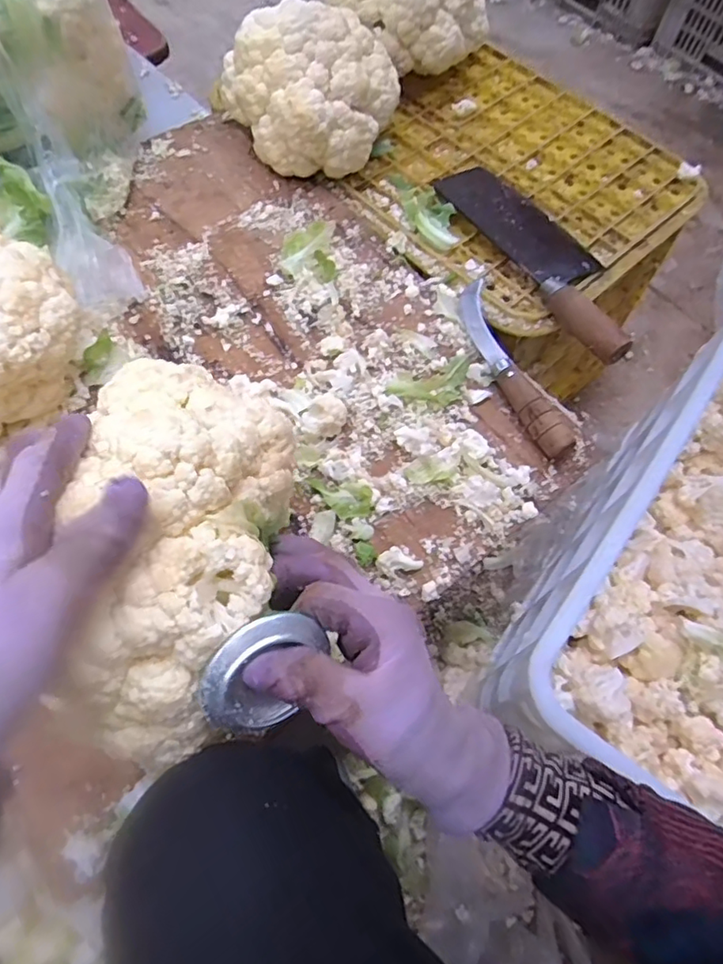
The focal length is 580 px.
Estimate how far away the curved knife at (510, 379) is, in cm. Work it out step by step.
Opposite edges: (463, 289), (566, 456)
Actual size across the line of sight ≈ 16.9 cm
Size in pixels = √((566 - 463)² + (456 - 289)²) = 196 px
Depth = focal length × actual size / size in pixels = 580 × 16.9 / 196 = 50.0 cm
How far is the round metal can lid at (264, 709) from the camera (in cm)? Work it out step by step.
Opposite edges: (293, 611), (225, 732)
Actual size across the line of sight ≈ 6.4 cm
Size in pixels = √((293 - 225)² + (732 - 611)²) = 139 px
Depth = focal length × actual size / size in pixels = 580 × 6.4 / 139 = 26.7 cm
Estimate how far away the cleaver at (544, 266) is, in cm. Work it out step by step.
Opposite edges: (464, 171), (631, 349)
Actual size across the line of sight ≈ 23.3 cm
Size in pixels = √((631 - 464)² + (349 - 171)²) = 244 px
Depth = focal length × actual size / size in pixels = 580 × 23.3 / 244 = 55.4 cm
